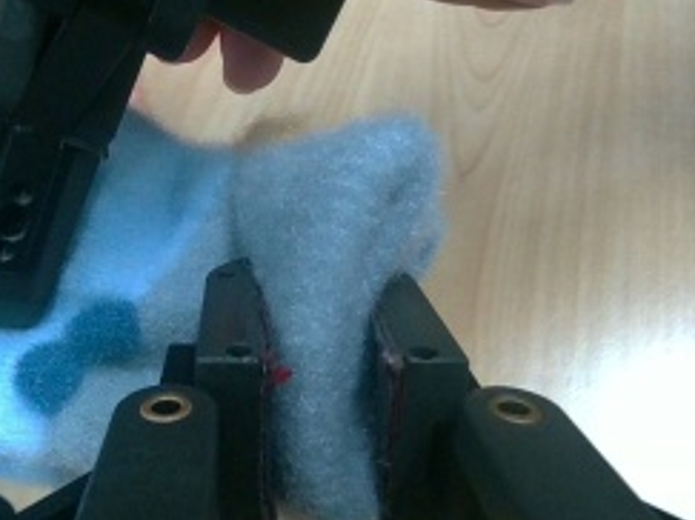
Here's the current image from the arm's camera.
**Question:** how much behind the surface at [378, 384] is the surface at [556, 264]
(Unit: inches)
**Answer:** 4.6

